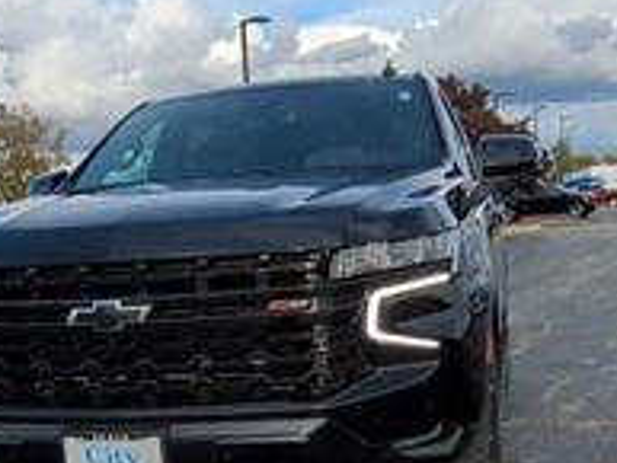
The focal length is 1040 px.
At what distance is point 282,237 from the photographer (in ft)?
9.75

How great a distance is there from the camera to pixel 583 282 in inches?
571

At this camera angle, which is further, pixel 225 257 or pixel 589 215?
pixel 589 215

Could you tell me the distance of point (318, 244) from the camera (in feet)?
9.72

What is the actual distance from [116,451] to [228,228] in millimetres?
729

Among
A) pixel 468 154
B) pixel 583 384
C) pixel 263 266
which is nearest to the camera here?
pixel 263 266

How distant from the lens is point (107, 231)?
3.07 meters

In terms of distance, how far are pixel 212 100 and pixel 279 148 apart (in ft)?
2.64

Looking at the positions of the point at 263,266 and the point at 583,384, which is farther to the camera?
the point at 583,384

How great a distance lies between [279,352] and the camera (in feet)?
9.71

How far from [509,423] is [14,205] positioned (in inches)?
130

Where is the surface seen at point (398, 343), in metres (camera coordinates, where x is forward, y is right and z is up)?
(2.98, 0.25, -0.33)

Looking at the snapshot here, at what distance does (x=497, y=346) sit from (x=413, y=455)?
107 centimetres

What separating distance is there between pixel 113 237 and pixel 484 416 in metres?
1.27

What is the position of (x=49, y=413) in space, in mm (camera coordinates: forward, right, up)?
(3056, -787, -554)

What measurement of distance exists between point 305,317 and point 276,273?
0.50 ft

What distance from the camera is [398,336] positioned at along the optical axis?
117 inches

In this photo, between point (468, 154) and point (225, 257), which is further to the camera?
point (468, 154)

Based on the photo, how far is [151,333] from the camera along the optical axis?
117 inches

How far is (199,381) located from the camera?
298 cm

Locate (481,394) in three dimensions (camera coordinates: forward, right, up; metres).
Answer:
(3.12, 0.51, -0.49)

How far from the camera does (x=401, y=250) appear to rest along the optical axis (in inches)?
120

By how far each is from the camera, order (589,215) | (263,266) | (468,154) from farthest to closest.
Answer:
(589,215) > (468,154) > (263,266)
